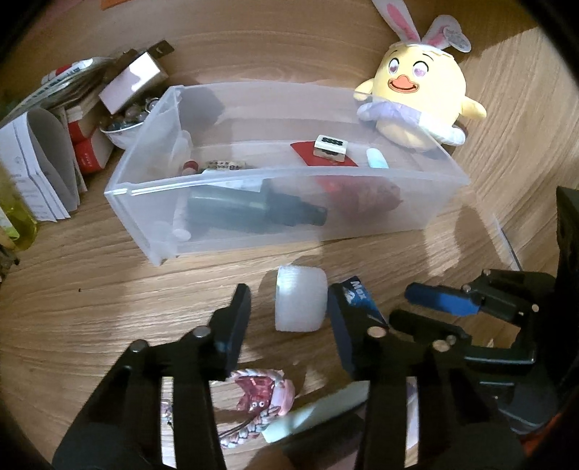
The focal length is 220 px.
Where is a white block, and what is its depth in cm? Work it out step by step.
Location: (326, 147)
Opposite edges: (314, 144), (346, 151)
Apparent size = √((346 − 314)² + (151 − 144)²) = 33 px
Actual size ≈ 3.4 cm
Distance from the camera = focal length × actual size / apparent size = 220 × 3.4 / 33 = 22.7 cm
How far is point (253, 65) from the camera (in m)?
0.247
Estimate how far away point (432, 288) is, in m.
0.133
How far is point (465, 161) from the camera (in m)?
0.273
